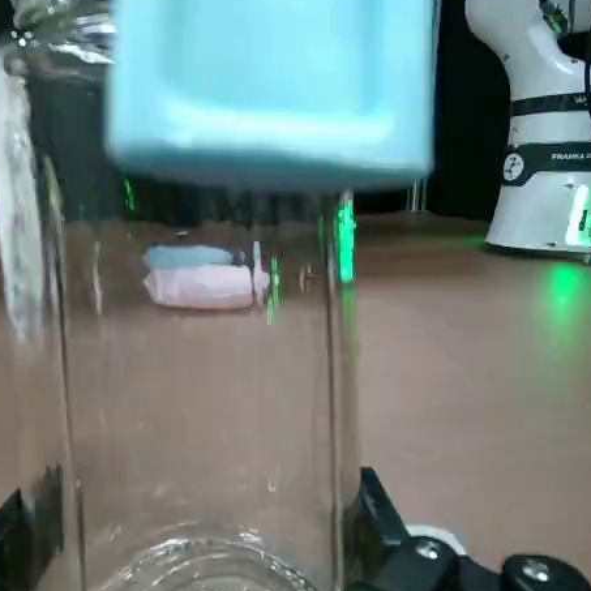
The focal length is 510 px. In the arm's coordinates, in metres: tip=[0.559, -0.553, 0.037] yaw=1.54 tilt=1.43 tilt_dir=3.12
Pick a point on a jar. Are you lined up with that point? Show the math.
Jar: at (193, 382)
Where the gripper would land if lowered straight down: (215, 579)
Gap right in the image ≈ 0.000 m
Gap up in the image ≈ -0.021 m, ignoring height (the point only appears above the landing spot because of the viewpoint)
Image right, in the arm's axes = (cos(yaw), sin(yaw)) = (cos(1.54), sin(1.54)) = (0.031, 1.000)
Image up, in the arm's axes = (-sin(yaw), cos(yaw)) = (-1.000, 0.031)
Move = gap right × image right + gap up × image up = 0.000 × (0.031, 1.000) + (-0.021) × (-1.000, 0.031) = (0.021, -0.001) m
New position = tip + move = (0.559, -0.553) + (0.021, -0.001) = (0.580, -0.554) m
Distance to move = √(0.021² + (-0.001)²) = 0.021 m
Lined up (within 0.02 m)? 0.021 ≥ 0.02, so no
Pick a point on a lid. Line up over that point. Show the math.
Lid: at (273, 82)
Where the gripper would land if lowered straight down: (215, 579)
Gap right in the image ≈ 0.019 m
Gap up in the image ≈ -0.046 m, ignoring height (the point only appears above the landing spot because of the viewpoint)
Image right, in the arm's axes = (cos(yaw), sin(yaw)) = (cos(1.54), sin(1.54)) = (0.031, 1.000)
Image up, in the arm's axes = (-sin(yaw), cos(yaw)) = (-1.000, 0.031)
Move = gap right × image right + gap up × image up = 0.019 × (0.031, 1.000) + (-0.046) × (-1.000, 0.031) = (0.047, 0.018) m
New position = tip + move = (0.559, -0.553) + (0.047, 0.018) = (0.606, -0.535) m
Distance to move = √(0.047² + 0.018²) = 0.050 m
Lined up to begin with (within 0.02 m)? 0.050 ≥ 0.02, so no
